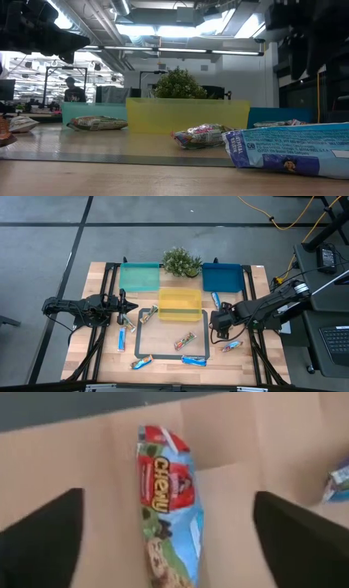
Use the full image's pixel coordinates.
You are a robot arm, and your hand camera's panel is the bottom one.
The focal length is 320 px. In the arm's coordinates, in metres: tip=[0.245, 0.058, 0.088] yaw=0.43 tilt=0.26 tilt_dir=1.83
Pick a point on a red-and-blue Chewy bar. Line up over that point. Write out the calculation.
Red-and-blue Chewy bar: pixel (170, 522)
Where the gripper would land: (150, 456)
Offset right in the picture ≈ 0.013 m
Offset up in the picture ≈ -0.043 m
Picture right, in the arm's axes = (cos(yaw), sin(yaw)) = (cos(0.43), sin(0.43)) = (0.909, 0.417)
Picture up, in the arm's axes = (-sin(yaw), cos(yaw)) = (-0.417, 0.909)
Move = offset right × picture right + offset up × picture up = 0.013 × (0.909, 0.417) + (-0.043) × (-0.417, 0.909) = (0.030, -0.034) m
Goal = tip + move = (0.245, 0.058) + (0.030, -0.034) = (0.275, 0.024) m
Length of the move = √(0.030² + (-0.034)²) = 0.045 m
Lined up to begin with (within 0.02 m)? 0.045 ≥ 0.02, so no
